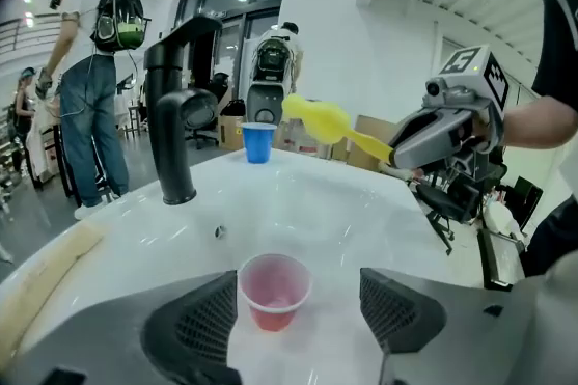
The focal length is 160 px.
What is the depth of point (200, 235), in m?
0.140
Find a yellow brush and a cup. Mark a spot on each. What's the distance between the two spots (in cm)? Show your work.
Yellow brush: at (327, 121), depth ≈ 11.1 cm
Cup: at (257, 134), depth ≈ 28.4 cm
Gap in the image plane ≈ 12.3 cm
Depth gap = 28.4 − 11.1 = 17.3 cm
Total distance = √(gap in the image plane² + depth gap²) = √(12.3² + 17.3²) = 21.2 cm
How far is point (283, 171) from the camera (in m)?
0.310
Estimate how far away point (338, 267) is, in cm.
14.0
